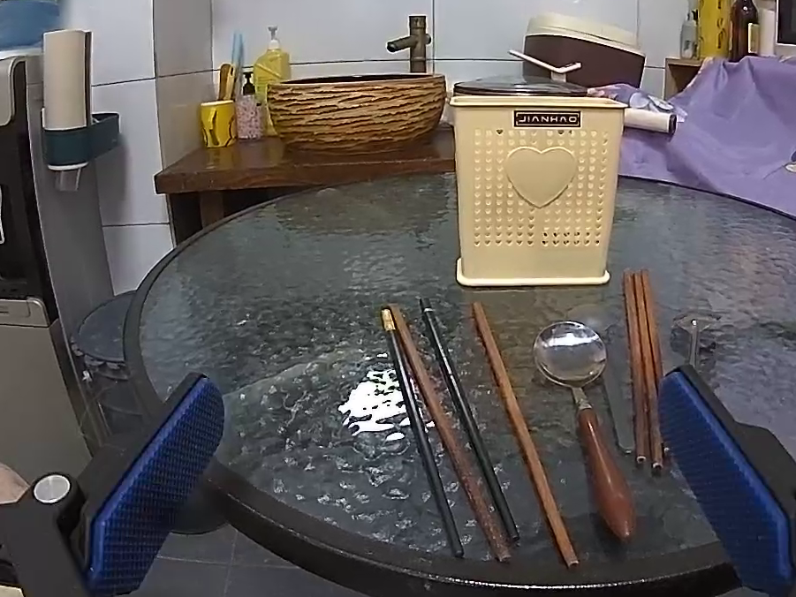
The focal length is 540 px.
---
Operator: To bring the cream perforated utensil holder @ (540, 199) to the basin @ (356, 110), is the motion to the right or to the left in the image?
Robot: Left
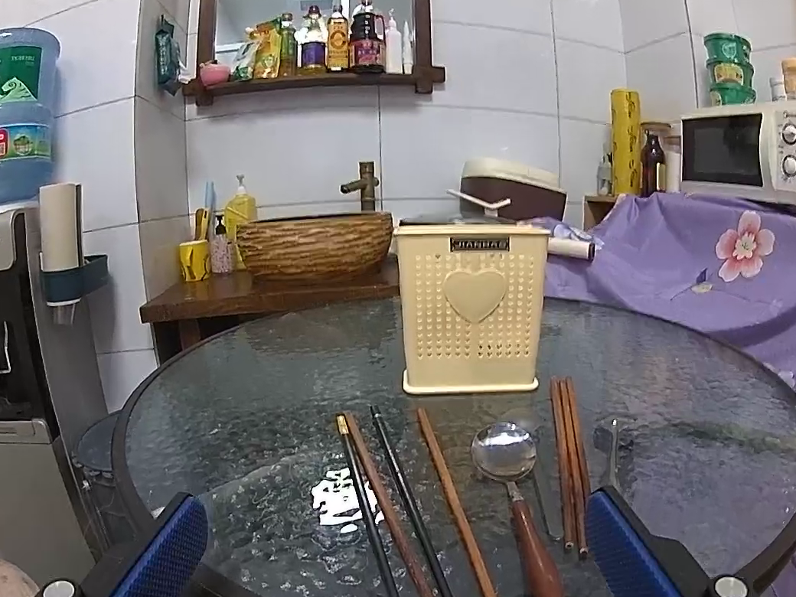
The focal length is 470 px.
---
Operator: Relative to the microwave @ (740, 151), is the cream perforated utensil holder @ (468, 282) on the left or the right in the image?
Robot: Left
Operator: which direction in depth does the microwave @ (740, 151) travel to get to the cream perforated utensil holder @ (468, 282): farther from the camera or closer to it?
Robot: Closer
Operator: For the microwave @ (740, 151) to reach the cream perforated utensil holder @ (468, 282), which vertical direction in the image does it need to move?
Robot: Down
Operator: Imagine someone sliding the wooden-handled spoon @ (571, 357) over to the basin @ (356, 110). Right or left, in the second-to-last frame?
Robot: Left
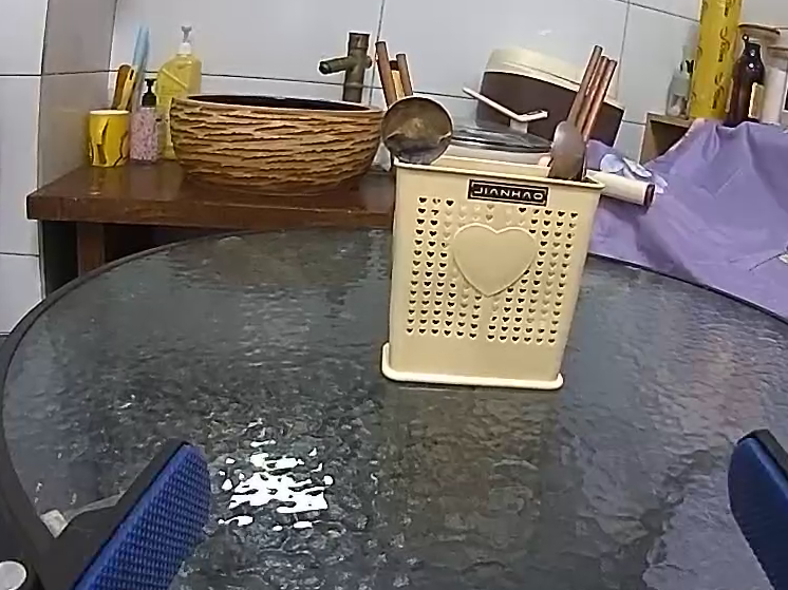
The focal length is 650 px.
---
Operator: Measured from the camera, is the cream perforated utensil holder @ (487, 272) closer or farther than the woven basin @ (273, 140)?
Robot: Closer
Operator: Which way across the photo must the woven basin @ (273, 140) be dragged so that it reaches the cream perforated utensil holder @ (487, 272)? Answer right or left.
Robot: Right
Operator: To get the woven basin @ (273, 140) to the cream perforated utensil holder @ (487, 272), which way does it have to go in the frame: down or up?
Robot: Down
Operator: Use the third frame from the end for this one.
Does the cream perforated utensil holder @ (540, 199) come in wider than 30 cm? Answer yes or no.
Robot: No
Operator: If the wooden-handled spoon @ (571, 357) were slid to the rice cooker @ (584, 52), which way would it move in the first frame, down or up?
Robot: Up
